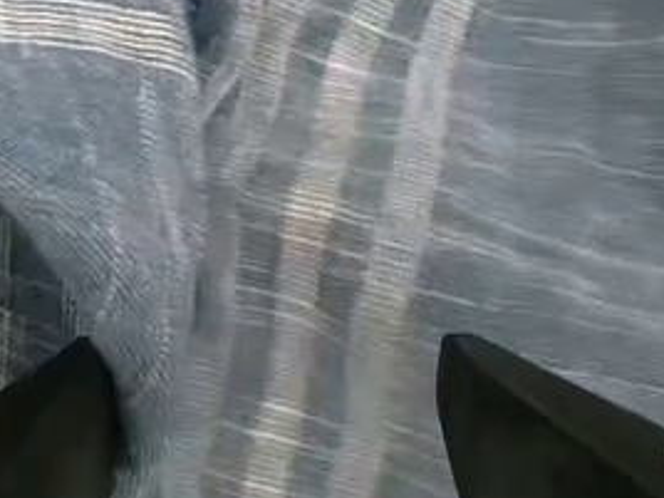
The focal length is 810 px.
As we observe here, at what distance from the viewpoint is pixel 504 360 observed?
10.0 centimetres

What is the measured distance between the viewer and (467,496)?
10.1cm

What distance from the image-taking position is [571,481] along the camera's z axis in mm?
79

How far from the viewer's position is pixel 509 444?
9.0 centimetres
